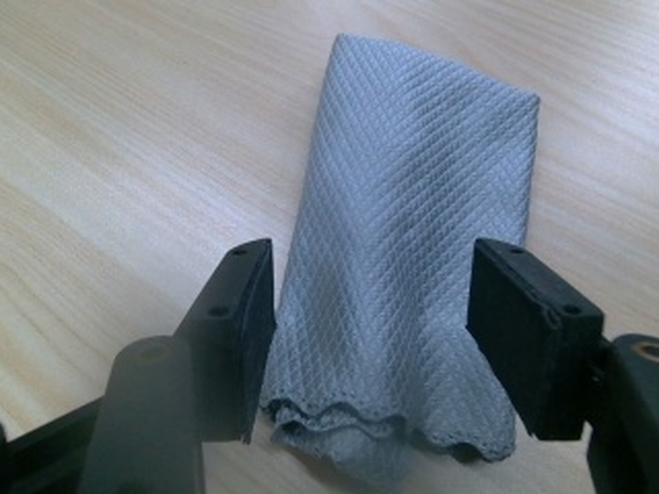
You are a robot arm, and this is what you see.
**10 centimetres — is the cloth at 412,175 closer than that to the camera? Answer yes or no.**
no

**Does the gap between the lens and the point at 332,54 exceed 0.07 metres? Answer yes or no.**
yes

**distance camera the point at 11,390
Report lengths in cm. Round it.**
I'd say 12 centimetres.

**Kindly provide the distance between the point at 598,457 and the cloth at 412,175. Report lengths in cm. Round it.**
About 9 centimetres apart.

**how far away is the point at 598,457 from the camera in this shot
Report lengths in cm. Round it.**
The depth is 7 centimetres.

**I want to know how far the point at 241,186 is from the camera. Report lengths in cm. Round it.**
Around 15 centimetres.

